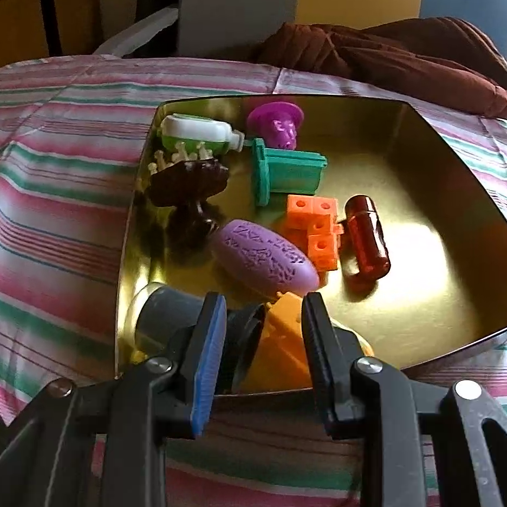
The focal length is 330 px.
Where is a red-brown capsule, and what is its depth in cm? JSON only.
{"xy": [368, 244], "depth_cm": 23.7}
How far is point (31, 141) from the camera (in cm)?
34.6
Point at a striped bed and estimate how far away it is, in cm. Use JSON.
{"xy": [27, 160], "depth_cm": 32.2}
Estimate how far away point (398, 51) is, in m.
0.50
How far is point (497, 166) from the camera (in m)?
0.38
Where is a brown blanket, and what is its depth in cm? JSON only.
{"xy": [395, 63], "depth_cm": 47.4}
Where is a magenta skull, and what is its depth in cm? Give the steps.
Location: (279, 125)
Endpoints: (247, 116), (298, 130)
Size in the image = √((298 − 247)² + (130 − 116)²) = 53 px
True size ≈ 5.2 cm
Distance from the camera = focal length × true size ÷ size in the image = 330 × 5.2 ÷ 53 = 32.4 cm
